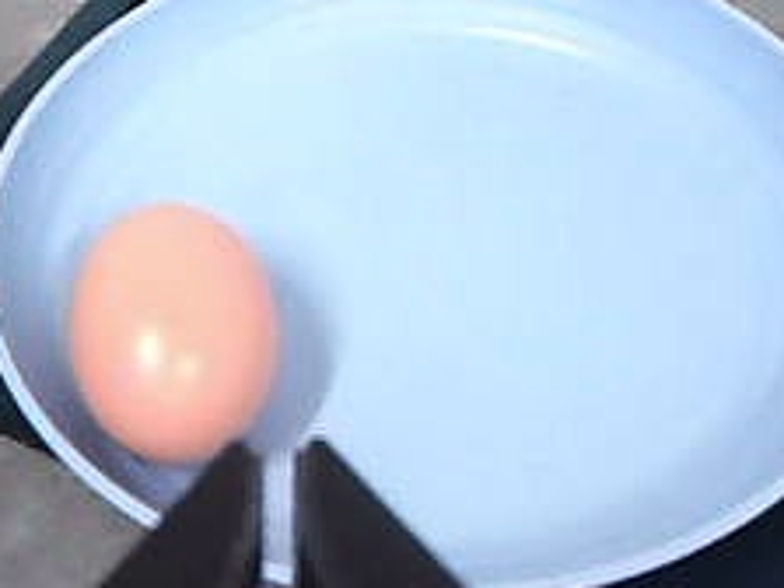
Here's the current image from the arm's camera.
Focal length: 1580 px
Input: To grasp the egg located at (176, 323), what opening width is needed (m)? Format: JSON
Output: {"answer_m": 0.042}
